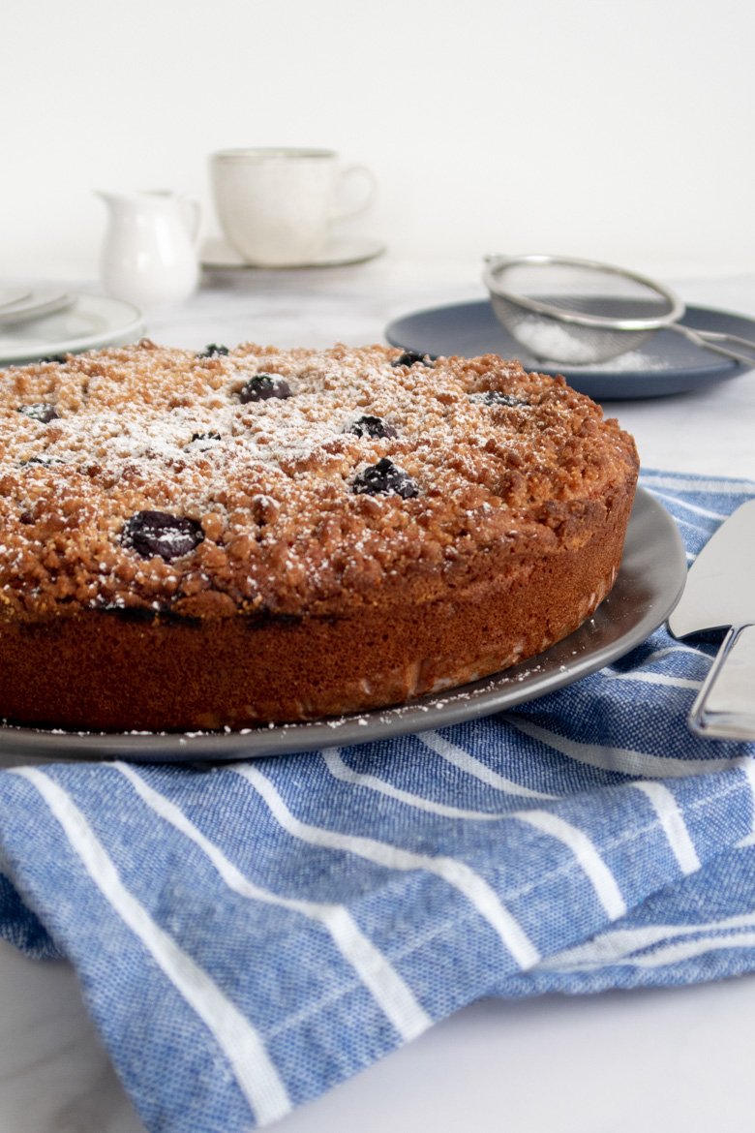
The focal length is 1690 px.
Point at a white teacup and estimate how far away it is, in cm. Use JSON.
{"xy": [282, 200], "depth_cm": 118.5}
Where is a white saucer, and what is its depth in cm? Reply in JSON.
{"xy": [325, 259], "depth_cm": 123.1}
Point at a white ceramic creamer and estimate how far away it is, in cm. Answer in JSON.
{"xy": [151, 247], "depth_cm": 113.1}
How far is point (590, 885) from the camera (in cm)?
61.4
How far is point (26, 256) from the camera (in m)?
1.370
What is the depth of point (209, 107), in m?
1.300
